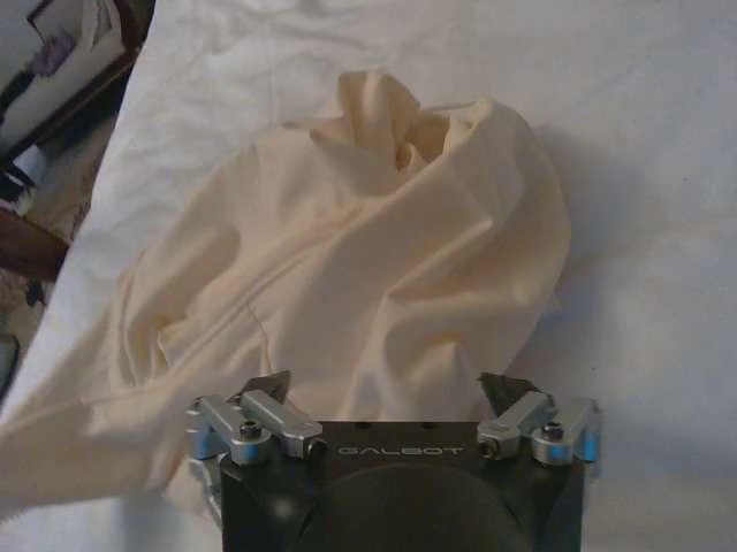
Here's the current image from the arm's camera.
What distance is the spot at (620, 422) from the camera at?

The distance between the lens and the spot at (620, 422) is 222 millimetres.

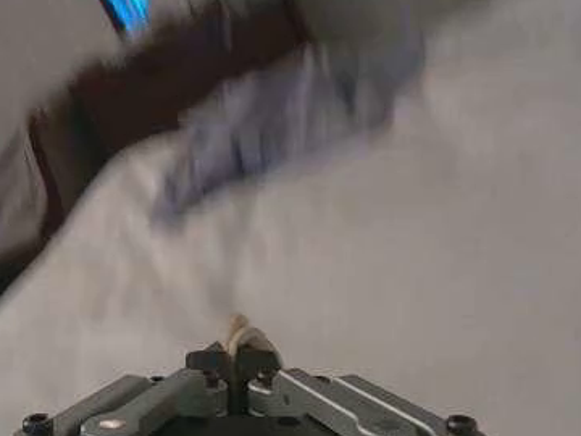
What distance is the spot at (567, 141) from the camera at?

The distance between the lens and the spot at (567, 141) is 648 millimetres.

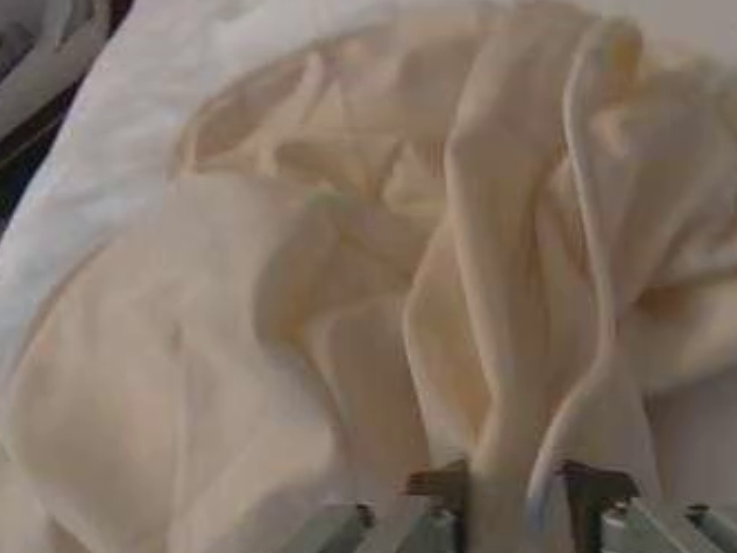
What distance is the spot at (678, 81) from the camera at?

The distance between the lens and the spot at (678, 81) is 277 millimetres.

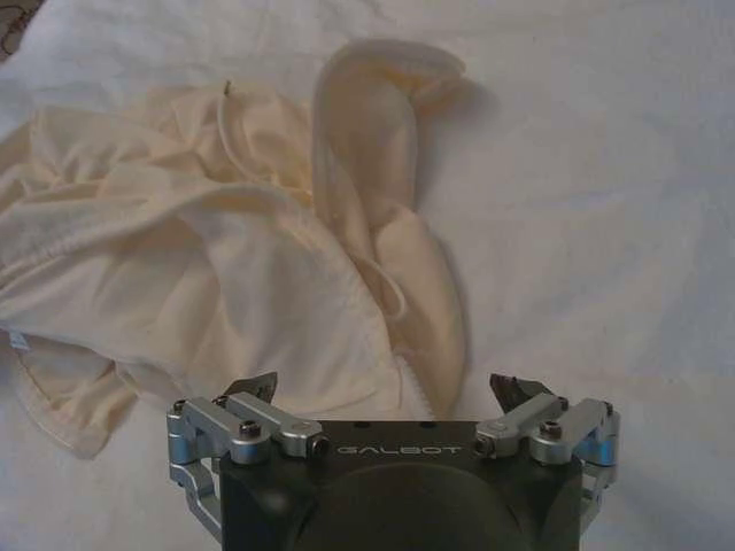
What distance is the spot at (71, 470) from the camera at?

The distance between the lens and the spot at (71, 470) is 304 millimetres.

